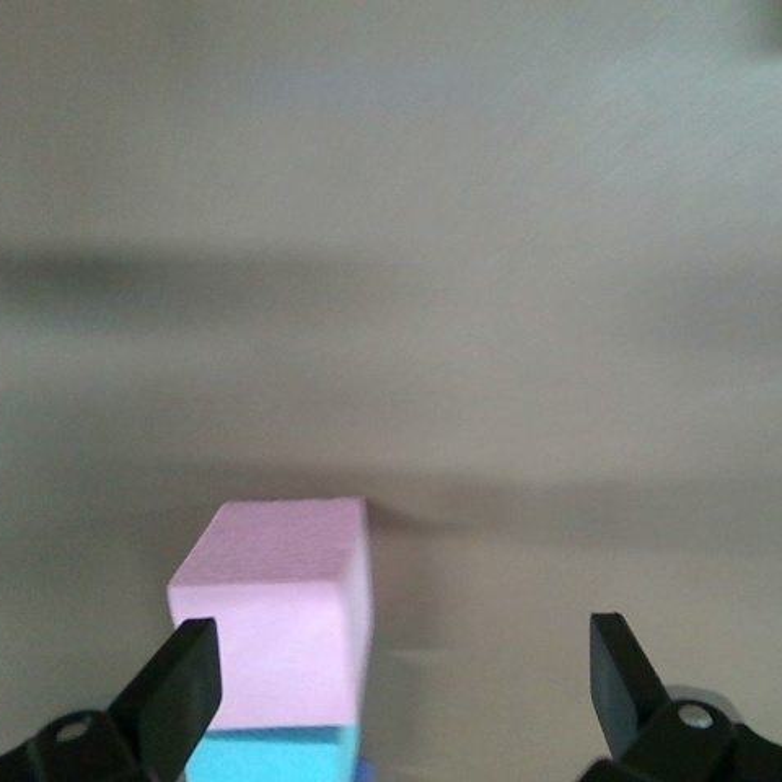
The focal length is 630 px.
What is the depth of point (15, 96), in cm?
21.7
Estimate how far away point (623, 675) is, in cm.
12.1
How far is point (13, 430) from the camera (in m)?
0.258
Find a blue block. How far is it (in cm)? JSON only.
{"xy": [272, 753], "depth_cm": 21.5}
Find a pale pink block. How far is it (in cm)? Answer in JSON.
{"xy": [276, 571], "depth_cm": 20.6}
